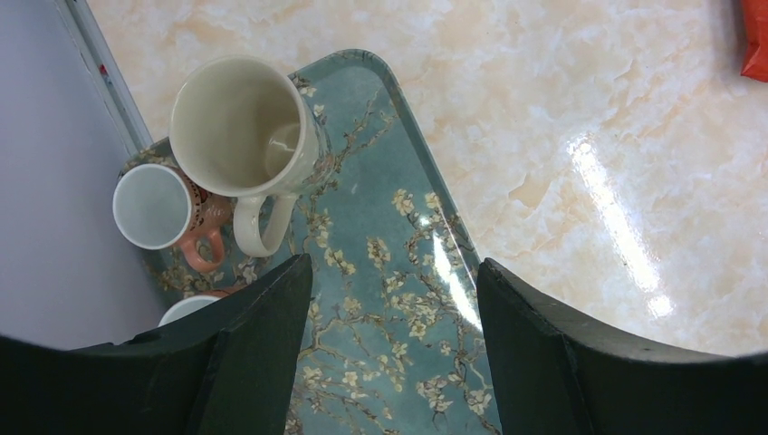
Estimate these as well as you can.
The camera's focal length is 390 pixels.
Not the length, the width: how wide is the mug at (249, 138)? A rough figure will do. 9 cm
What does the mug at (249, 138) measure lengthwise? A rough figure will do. 13 cm
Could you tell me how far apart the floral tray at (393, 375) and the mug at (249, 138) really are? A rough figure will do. 26 cm
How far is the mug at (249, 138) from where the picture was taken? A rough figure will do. 35 cm
